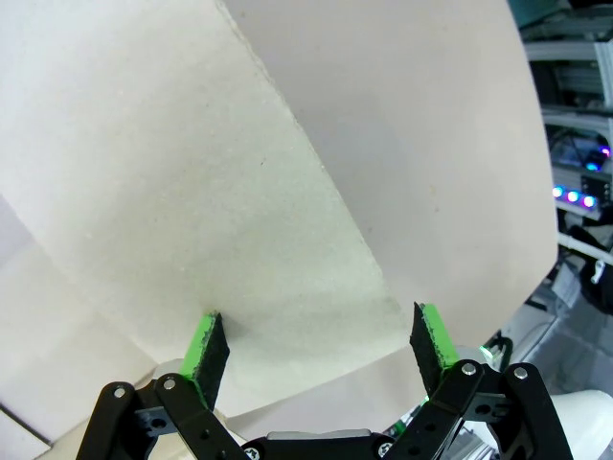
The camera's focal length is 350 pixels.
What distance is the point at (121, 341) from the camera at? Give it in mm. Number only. 249
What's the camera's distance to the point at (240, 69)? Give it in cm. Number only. 9.8
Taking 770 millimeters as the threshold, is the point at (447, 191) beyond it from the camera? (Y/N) N
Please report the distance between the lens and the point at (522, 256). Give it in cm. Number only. 42.2
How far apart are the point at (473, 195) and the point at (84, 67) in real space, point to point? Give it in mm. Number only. 361
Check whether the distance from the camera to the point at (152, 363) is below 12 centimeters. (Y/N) N
